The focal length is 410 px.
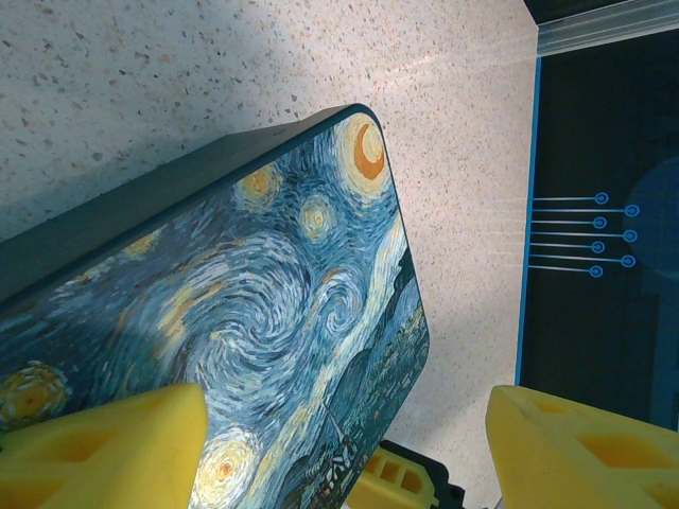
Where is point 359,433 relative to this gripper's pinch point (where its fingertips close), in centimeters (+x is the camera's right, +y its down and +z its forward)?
(0.6, 3.5, 6.5)

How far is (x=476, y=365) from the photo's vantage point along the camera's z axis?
48.5 centimetres

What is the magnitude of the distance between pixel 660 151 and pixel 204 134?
0.65 metres

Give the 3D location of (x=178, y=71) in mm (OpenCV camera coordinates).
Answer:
(-67, -76, 171)

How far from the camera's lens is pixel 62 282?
0.248ft

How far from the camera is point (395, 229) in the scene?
16.8 cm

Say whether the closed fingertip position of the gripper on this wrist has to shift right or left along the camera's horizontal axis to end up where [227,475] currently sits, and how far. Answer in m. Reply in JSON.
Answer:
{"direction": "left", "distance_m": 0.031}

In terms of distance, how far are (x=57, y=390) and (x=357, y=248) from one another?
0.318ft

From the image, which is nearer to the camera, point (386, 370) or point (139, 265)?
point (139, 265)

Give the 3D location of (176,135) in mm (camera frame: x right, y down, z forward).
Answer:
(-68, -50, 172)

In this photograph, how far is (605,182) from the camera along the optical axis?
0.62m

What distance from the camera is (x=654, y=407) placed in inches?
22.77

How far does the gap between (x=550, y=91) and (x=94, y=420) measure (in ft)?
2.51

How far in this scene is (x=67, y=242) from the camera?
3.75 inches

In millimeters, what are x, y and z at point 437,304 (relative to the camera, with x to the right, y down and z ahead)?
(92, 48, 388)

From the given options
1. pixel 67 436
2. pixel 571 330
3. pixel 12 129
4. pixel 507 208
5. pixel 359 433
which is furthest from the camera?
pixel 571 330

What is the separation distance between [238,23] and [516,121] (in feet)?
1.52

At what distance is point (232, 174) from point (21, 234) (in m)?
0.08

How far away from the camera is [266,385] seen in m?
0.12

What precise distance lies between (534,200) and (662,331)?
258 millimetres

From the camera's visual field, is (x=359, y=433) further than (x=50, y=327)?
Yes

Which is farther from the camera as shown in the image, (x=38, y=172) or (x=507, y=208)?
(x=507, y=208)

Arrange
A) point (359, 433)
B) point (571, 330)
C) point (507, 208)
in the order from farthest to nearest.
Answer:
1. point (571, 330)
2. point (507, 208)
3. point (359, 433)

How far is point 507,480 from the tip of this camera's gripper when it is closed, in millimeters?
36

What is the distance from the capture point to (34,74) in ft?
0.43

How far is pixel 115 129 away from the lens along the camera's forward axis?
0.15 meters

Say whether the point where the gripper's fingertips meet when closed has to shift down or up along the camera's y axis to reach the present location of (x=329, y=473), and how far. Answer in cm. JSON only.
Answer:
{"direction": "down", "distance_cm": 4.3}
